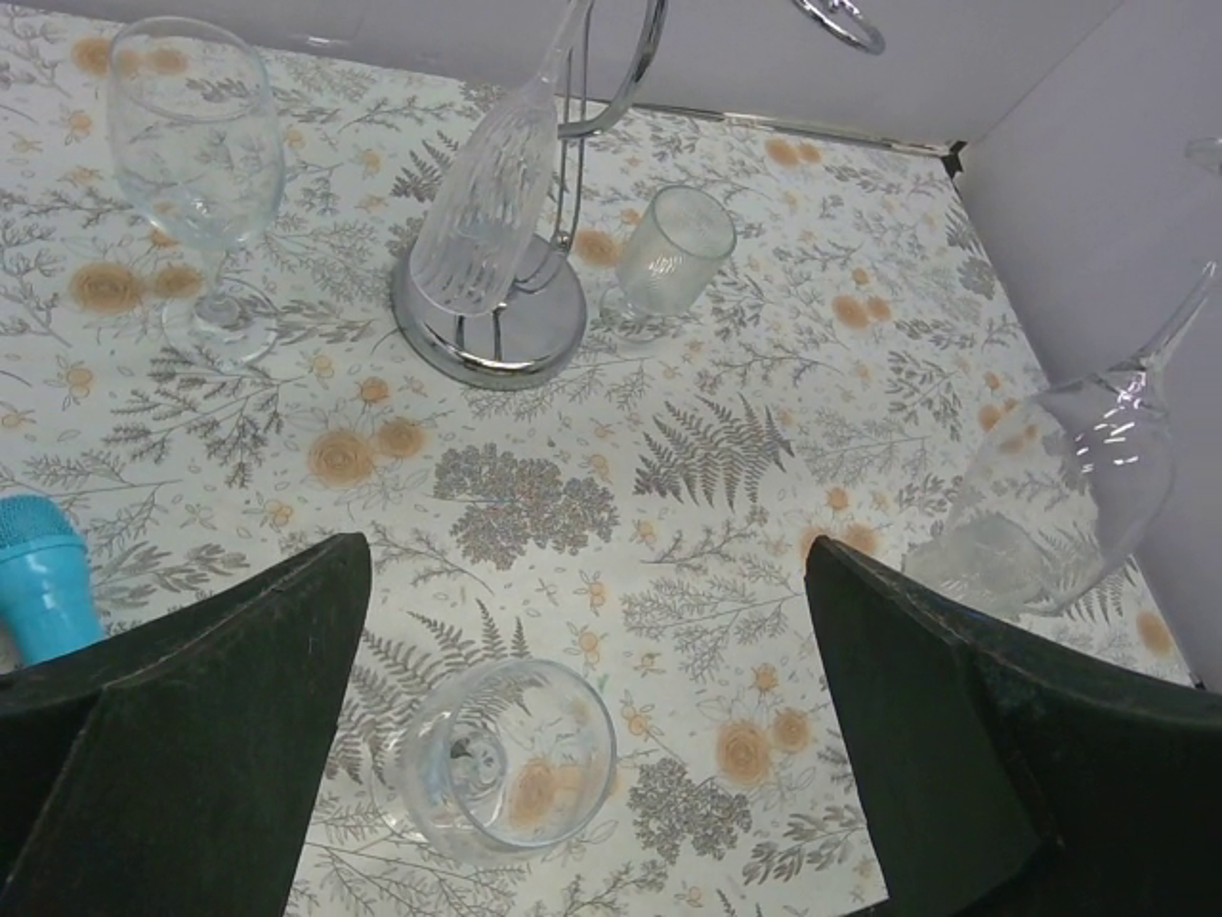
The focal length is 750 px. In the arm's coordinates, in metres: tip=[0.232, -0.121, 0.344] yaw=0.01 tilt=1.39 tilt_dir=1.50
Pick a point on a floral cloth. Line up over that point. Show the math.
Floral cloth: at (613, 520)
Where the gripper would land: (372, 755)
Error right in the image ~ 0.144 m
Error up in the image ~ 0.165 m
Image right, in the arm's axes = (cos(yaw), sin(yaw)) = (cos(0.01), sin(0.01)) = (1.000, 0.010)
Image up, in the arm's axes = (-sin(yaw), cos(yaw)) = (-0.010, 1.000)
Move = error right * image right + error up * image up = 0.144 * (1.000, 0.010) + 0.165 * (-0.010, 1.000) = (0.142, 0.166) m
New position = tip + move = (0.232, -0.121) + (0.142, 0.166) = (0.374, 0.045) m
Distance to move = sqrt(0.142**2 + 0.166**2) = 0.218 m
Lined up to begin with (within 0.02 m)? 0.218 >= 0.02, so no
